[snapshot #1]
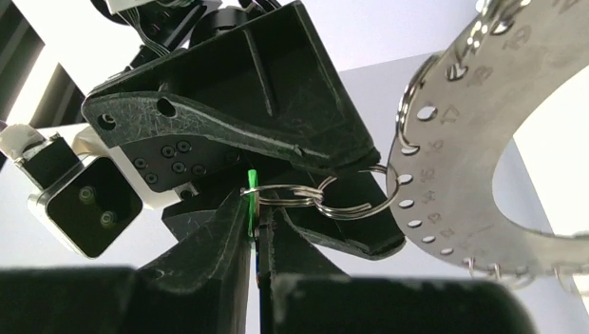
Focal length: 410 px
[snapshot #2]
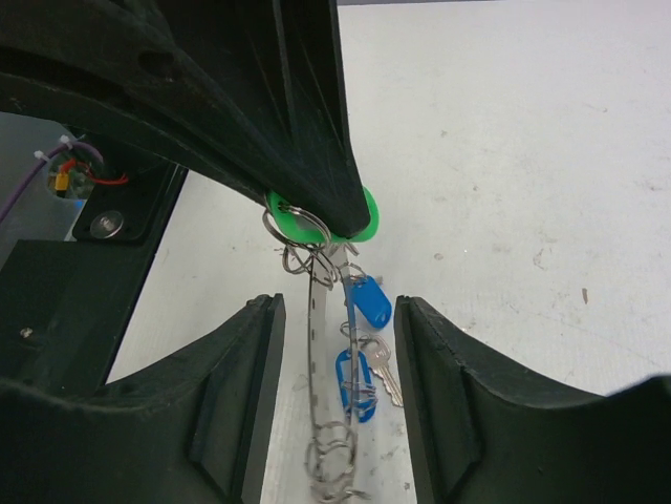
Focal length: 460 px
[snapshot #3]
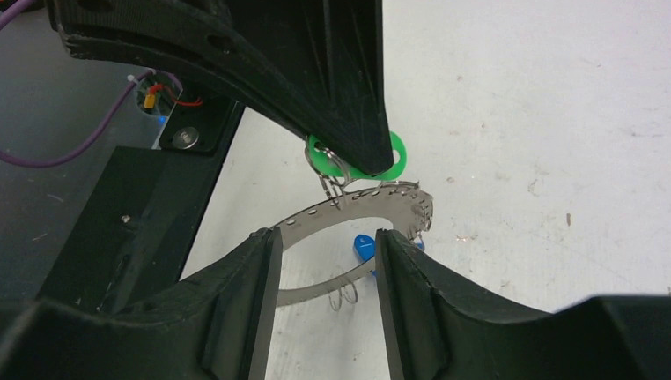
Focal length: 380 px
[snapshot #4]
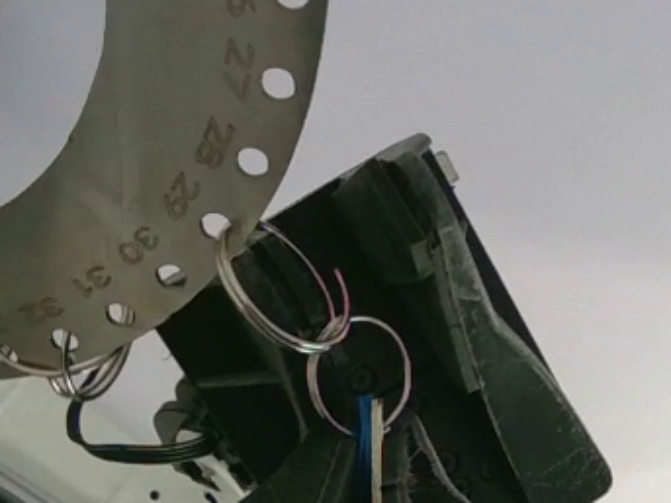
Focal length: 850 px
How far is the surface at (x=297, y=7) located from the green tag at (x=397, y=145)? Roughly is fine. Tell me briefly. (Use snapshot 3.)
My estimate is 0.07 meters.

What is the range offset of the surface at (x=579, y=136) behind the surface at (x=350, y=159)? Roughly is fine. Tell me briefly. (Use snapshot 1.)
It's 0.39 meters farther away.

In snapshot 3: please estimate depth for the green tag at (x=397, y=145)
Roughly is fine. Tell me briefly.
It's about 0.17 meters away.

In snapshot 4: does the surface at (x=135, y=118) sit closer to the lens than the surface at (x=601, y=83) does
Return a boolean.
True

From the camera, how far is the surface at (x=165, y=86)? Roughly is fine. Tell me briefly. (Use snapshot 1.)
It's roughly 0.17 meters from the lens.

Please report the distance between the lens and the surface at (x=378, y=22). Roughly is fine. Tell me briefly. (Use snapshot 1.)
That's 0.85 meters.

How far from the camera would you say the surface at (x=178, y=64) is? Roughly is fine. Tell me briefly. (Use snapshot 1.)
0.17 meters.

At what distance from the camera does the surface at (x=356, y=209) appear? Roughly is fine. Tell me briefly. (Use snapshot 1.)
Maybe 0.15 meters.

